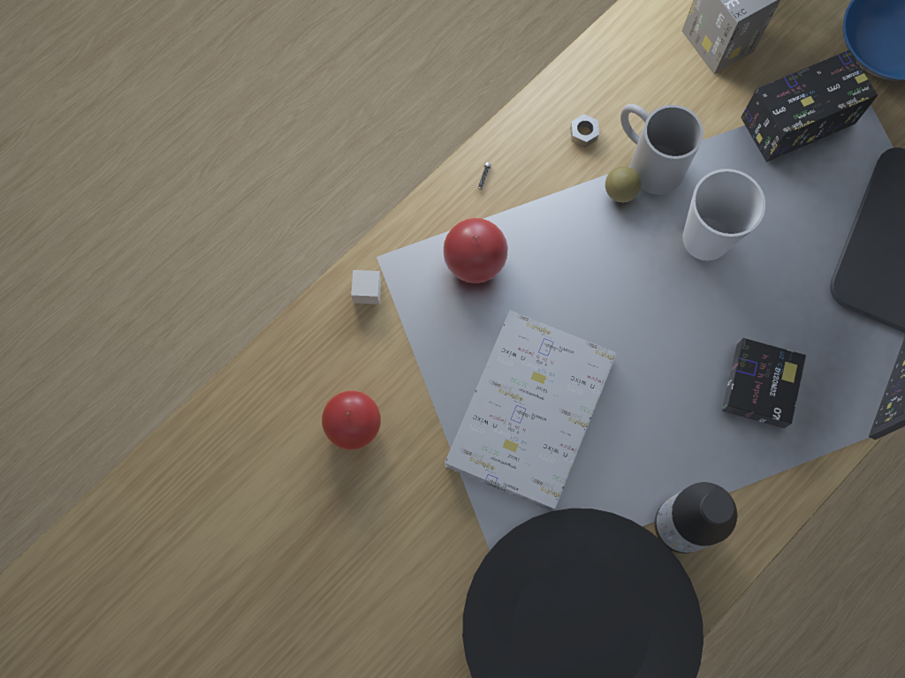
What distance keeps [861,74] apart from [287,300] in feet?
3.81

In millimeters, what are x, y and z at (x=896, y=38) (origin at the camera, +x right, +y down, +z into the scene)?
(559, -378, 1355)

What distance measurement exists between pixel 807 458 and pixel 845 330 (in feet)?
0.53

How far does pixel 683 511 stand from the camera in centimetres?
107.4

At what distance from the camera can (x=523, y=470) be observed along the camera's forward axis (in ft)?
3.89

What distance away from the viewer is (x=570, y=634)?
116.2cm

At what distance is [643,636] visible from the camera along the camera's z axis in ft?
3.81

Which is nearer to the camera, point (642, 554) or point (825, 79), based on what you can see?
point (642, 554)

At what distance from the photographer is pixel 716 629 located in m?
1.91

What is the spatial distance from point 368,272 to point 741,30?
521 millimetres

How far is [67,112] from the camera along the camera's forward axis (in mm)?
2183

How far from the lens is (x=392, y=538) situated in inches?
47.00

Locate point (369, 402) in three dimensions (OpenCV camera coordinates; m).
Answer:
(-0.091, 0.070, 1.186)

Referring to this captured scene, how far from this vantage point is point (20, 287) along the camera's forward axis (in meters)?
2.08

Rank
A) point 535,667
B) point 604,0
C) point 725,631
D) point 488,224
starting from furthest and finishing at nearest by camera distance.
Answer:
point 604,0, point 725,631, point 488,224, point 535,667

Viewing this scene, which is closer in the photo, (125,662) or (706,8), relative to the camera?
(125,662)

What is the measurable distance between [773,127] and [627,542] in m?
0.51
